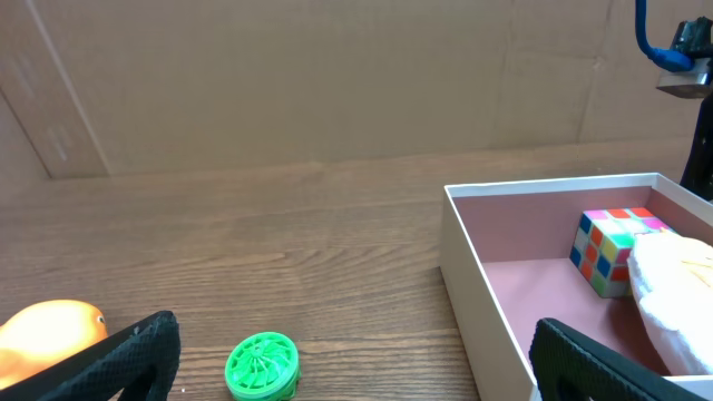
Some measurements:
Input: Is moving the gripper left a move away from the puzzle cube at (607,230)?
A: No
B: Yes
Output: B: Yes
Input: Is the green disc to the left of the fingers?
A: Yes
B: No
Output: A: Yes
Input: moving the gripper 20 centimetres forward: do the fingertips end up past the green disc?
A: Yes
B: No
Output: A: Yes
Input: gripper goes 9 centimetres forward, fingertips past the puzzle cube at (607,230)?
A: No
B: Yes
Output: A: No
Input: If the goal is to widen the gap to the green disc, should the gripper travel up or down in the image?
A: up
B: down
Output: A: up
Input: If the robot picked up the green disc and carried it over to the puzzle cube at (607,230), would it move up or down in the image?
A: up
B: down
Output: A: up
